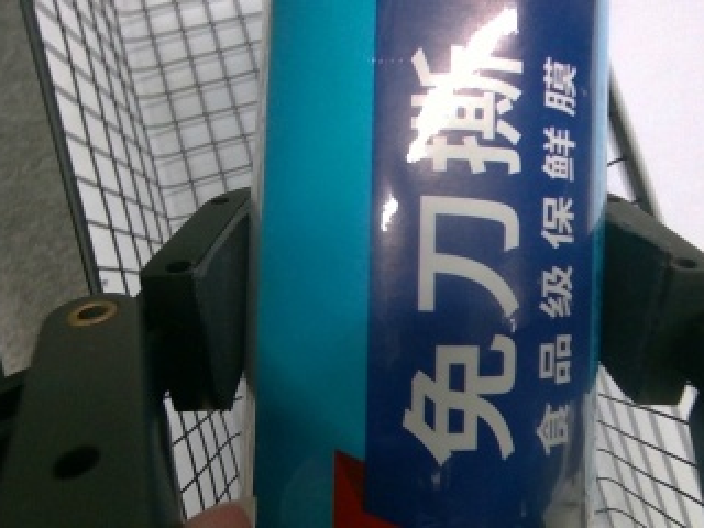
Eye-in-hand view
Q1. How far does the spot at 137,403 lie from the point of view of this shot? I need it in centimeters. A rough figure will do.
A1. Looks like 6 centimeters.

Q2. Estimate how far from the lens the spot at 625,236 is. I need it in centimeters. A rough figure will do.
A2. The camera is 8 centimeters from the spot at 625,236.

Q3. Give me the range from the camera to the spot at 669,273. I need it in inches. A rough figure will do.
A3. It's 3 inches away.

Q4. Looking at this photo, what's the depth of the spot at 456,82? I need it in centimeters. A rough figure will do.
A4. I'd say 7 centimeters.

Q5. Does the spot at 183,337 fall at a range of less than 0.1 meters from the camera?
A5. yes

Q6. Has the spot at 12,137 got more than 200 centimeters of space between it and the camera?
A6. no

